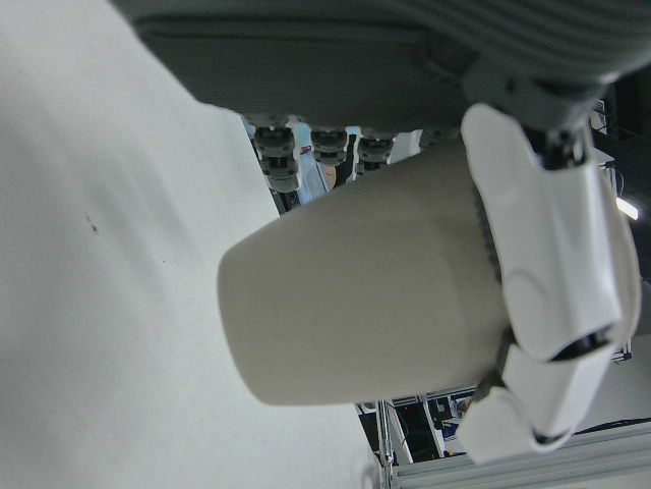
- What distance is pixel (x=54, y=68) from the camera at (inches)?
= 9.6
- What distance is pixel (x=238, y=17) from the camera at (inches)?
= 2.8
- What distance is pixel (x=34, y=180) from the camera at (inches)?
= 8.3
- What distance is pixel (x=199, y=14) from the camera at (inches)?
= 2.9
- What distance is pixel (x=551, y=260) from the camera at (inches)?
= 3.0
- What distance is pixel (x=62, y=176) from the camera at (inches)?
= 9.1
